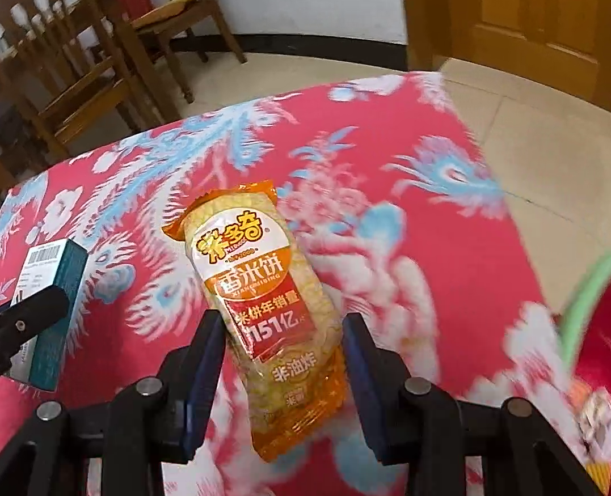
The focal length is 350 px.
- Which is nearer in depth, the point at (483, 423) or the point at (89, 13)?
a: the point at (483, 423)
b: the point at (89, 13)
- a
- Is the point at (230, 173) less than 110 mm away from where the picture was taken?
a: No
b: Yes
- a
- What's the z-distance of the point at (330, 265) from the camera?
a: 200 mm
b: 127 mm
- a
- Find the depth of the point at (416, 196).
a: 98 mm
b: 45 mm
c: 215 mm
- c
- In three-dimensional space, how far apart are the point at (148, 209) and the point at (230, 173)?
a: 164 mm
b: 76 mm
- b
- What depth would a depth sensor at the camera report for the point at (550, 288)?
a: 1457 mm
b: 149 mm
c: 318 mm
d: 681 mm
- d
- Distance, the point at (89, 13) to the point at (416, 196)?
a: 1134 mm
b: 3082 mm
c: 688 mm
d: 1870 mm
- a
- Are the camera and the point at (148, 209) separated by more than 400 mm?
a: No
b: Yes
- a
